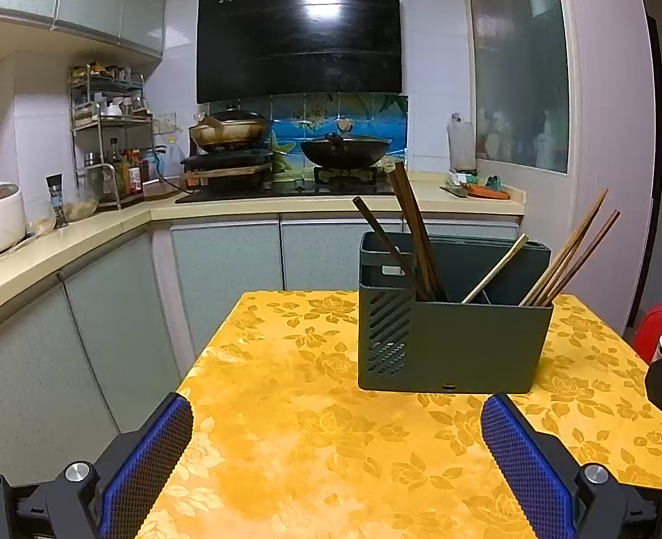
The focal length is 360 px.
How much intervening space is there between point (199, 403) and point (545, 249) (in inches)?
16.70

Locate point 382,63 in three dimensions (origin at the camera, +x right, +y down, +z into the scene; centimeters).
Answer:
(20.4, -82.9, 126.9)

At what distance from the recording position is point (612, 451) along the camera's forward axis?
0.821ft

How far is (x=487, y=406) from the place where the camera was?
0.102 meters

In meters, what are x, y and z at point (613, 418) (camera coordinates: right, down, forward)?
(0.327, 0.164, 0.292)

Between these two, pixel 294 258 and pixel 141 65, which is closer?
pixel 294 258

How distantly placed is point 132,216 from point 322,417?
912 millimetres

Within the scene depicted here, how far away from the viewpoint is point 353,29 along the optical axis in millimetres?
1218

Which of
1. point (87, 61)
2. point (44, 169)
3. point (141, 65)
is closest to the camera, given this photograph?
point (44, 169)

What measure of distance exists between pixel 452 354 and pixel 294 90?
1285mm

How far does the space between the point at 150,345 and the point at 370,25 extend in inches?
57.16

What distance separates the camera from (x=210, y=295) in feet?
3.779

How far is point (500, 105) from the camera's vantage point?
1146 millimetres

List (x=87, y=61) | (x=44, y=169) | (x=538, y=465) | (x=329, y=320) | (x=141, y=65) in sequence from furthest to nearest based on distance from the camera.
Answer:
(x=141, y=65) → (x=87, y=61) → (x=44, y=169) → (x=329, y=320) → (x=538, y=465)

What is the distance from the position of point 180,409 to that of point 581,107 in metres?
0.965

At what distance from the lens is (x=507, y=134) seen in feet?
3.668

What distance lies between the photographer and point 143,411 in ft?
3.193

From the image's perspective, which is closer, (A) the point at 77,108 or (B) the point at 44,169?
(B) the point at 44,169

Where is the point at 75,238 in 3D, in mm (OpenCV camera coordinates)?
(-655, -93, 754)

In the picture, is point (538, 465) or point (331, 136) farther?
point (331, 136)

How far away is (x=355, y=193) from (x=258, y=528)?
1003 mm

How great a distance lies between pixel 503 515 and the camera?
21.6 cm

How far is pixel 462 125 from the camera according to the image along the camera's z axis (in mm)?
1354
